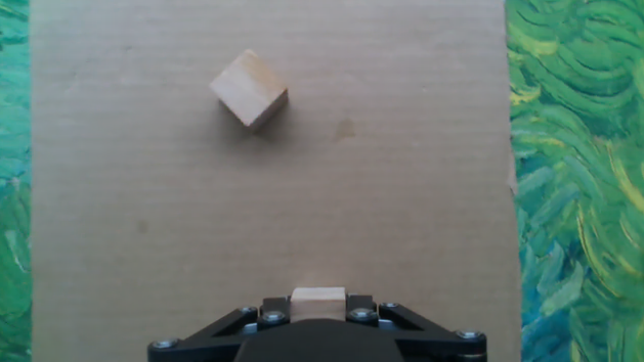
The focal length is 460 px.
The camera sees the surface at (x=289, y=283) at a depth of 27.6 centimetres.
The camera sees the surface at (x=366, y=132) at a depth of 28.1 centimetres.
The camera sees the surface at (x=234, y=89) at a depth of 24.6 centimetres.
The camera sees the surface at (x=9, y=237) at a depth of 27.3 centimetres.
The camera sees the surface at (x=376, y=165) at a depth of 28.0 centimetres.
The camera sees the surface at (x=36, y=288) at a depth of 27.2 centimetres.
